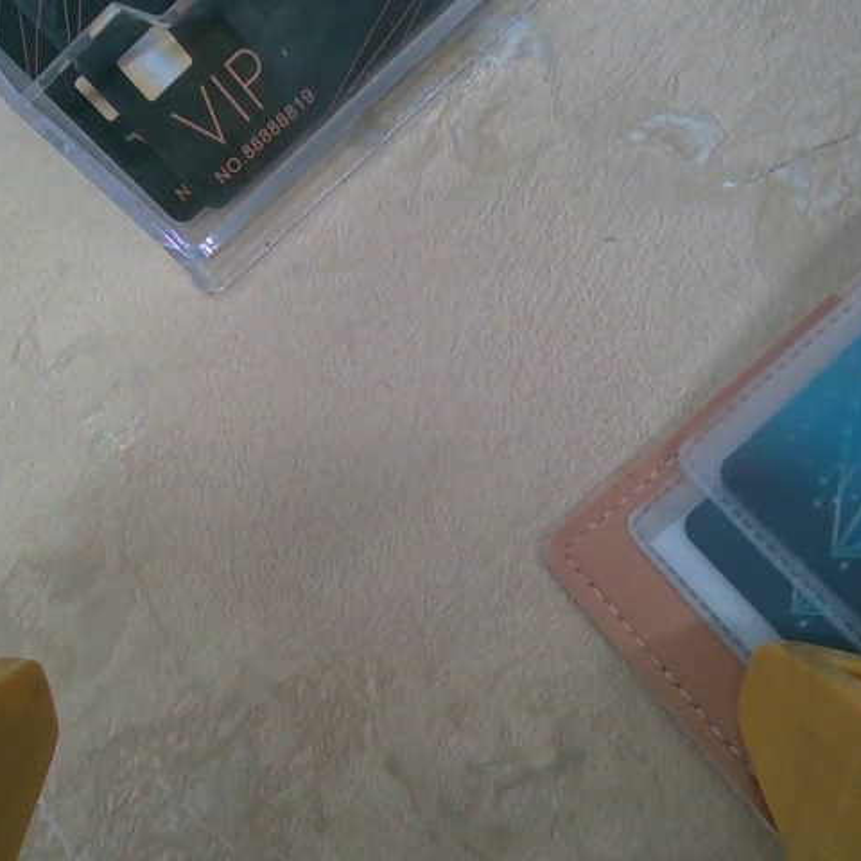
- How far back from the lens is the blue credit card at pixel (x=852, y=474)?
A. 6 in B. 2 in C. 4 in
- C.
- In the gripper's own frame, what's the up/down move from the current aim to the blue credit card at pixel (x=852, y=474)?
A. 1 in up B. 1 in down
- A.
- The blue credit card at pixel (x=852, y=474): left or right of the hand?
A. right B. left
- A.
